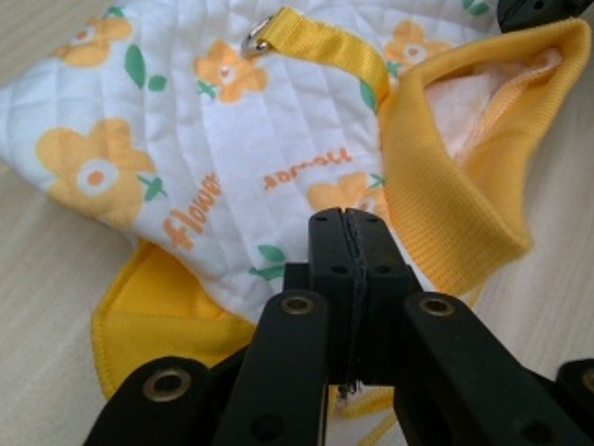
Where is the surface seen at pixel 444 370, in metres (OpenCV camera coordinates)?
(0.021, 0.021, 0.057)

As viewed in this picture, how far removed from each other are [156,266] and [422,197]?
0.256 ft

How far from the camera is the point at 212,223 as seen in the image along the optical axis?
101mm

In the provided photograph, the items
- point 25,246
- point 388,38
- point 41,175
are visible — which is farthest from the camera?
point 388,38

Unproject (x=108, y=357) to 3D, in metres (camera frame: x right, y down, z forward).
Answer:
(-0.056, 0.040, 0.121)

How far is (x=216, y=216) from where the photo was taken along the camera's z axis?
10.2 centimetres

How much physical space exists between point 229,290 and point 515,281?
11.0 cm

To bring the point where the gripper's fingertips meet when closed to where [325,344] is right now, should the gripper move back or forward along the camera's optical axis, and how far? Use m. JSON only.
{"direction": "back", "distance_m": 0.051}

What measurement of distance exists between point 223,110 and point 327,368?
0.09 meters

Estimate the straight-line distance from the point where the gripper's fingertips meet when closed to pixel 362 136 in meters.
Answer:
0.04

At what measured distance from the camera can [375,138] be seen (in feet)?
0.42

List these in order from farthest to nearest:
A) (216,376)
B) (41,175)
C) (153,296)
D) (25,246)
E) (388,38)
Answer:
(388,38)
(25,246)
(153,296)
(41,175)
(216,376)

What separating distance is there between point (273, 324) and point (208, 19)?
11.2 centimetres

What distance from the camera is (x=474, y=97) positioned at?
142 millimetres

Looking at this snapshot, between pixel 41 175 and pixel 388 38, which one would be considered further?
pixel 388 38

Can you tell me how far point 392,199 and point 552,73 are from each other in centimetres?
8.1

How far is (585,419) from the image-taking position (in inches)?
2.07

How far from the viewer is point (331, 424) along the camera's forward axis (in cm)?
11.1

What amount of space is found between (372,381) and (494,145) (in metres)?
0.09

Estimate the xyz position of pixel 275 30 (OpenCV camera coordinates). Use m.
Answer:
(-0.007, -0.064, 0.135)

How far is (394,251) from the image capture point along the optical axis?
8.5cm

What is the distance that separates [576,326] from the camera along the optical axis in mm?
143

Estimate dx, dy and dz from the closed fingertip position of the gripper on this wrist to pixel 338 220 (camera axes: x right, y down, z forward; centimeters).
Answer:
(-0.3, -0.8, -1.5)

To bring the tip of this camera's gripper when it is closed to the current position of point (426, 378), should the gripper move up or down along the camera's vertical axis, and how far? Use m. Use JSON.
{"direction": "down", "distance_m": 0.017}

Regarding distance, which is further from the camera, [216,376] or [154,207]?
[154,207]

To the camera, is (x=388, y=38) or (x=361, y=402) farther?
(x=388, y=38)

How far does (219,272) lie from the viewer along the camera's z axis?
0.10 m
